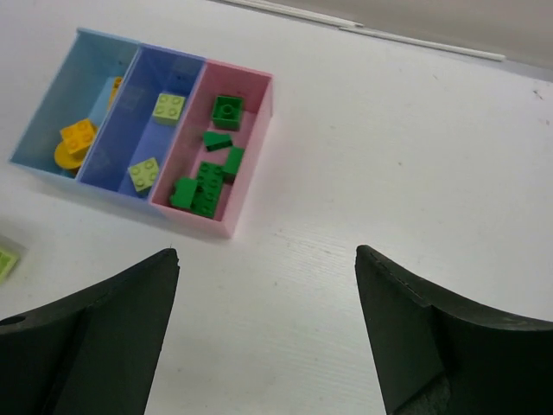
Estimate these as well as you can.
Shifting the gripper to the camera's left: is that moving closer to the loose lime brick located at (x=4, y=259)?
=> yes
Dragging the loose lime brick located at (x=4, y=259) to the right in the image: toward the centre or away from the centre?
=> toward the centre
